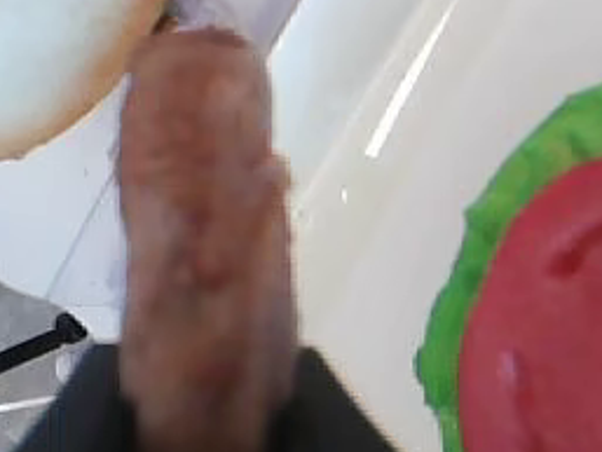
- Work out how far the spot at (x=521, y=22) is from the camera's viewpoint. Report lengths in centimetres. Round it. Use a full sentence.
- Relative to the camera, the spot at (x=521, y=22) sits at a depth of 24 centimetres.
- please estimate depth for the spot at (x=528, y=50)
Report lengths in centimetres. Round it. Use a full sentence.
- The distance from the camera to the spot at (x=528, y=50) is 24 centimetres.
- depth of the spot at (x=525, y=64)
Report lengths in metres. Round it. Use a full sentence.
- In this image, the depth of the spot at (x=525, y=64) is roughly 0.24 metres.
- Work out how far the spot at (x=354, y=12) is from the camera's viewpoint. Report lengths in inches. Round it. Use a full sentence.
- The distance from the camera to the spot at (x=354, y=12) is 10 inches.
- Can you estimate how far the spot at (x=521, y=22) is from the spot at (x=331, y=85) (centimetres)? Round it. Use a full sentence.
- A straight line from the spot at (x=331, y=85) to the spot at (x=521, y=22) would be 5 centimetres long.
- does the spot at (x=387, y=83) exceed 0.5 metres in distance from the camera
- no
